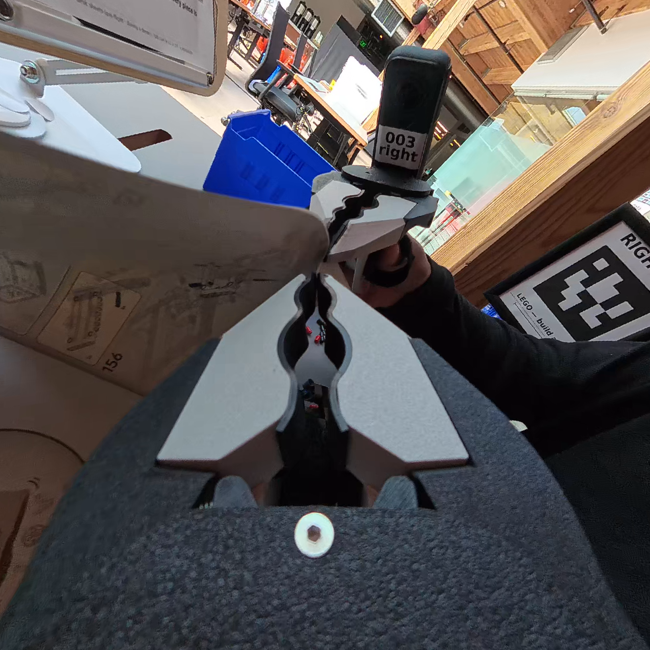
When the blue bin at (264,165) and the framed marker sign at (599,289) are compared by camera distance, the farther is the framed marker sign.
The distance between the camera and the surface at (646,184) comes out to 736 millimetres.
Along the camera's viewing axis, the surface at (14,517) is 141 millimetres out.
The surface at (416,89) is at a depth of 217 millimetres.
